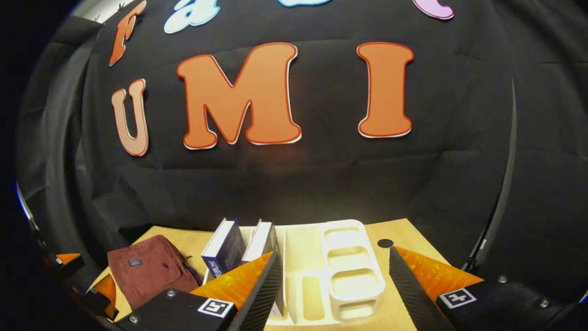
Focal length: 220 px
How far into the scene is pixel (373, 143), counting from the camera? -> 22.3 in
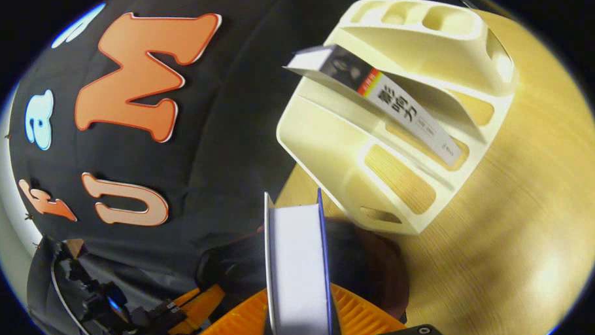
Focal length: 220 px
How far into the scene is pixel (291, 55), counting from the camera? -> 17.4 in
